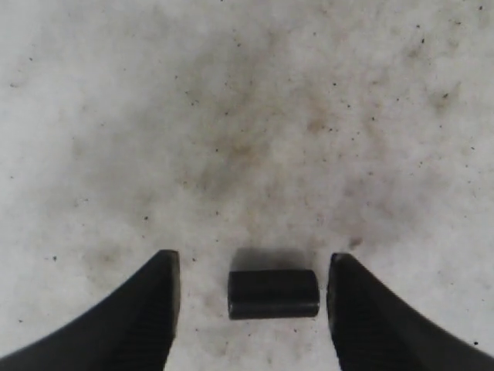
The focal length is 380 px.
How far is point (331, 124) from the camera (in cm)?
15.3
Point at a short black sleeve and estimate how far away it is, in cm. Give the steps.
Position in the image: (273, 294)
Edge pixels: (227, 295), (318, 292)
Size in the image = √((318 - 227)² + (295 - 292)²) = 91 px
Physical size ≈ 3.4 cm
Distance = focal length · physical size / size in the image = 380 · 3.4 / 91 = 14.2 cm
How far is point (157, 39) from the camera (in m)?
0.144
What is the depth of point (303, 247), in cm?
15.8
